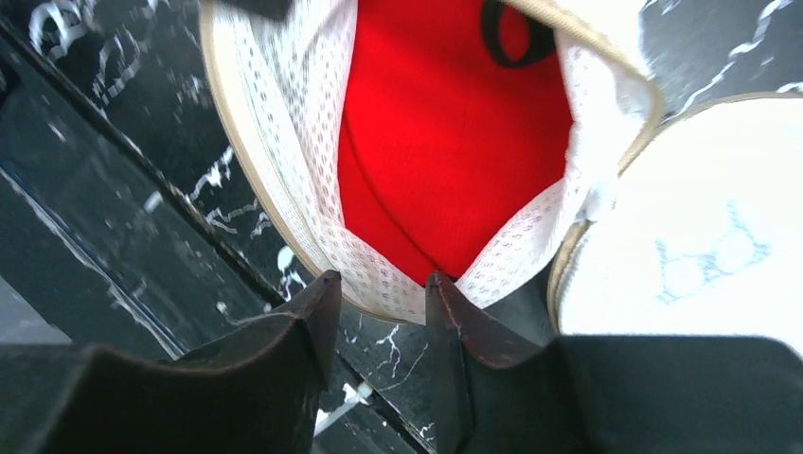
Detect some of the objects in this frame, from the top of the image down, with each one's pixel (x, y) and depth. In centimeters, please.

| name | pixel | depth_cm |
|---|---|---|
| red fabric | [441, 143] | 18.9 |
| white round lid | [703, 235] | 21.0 |

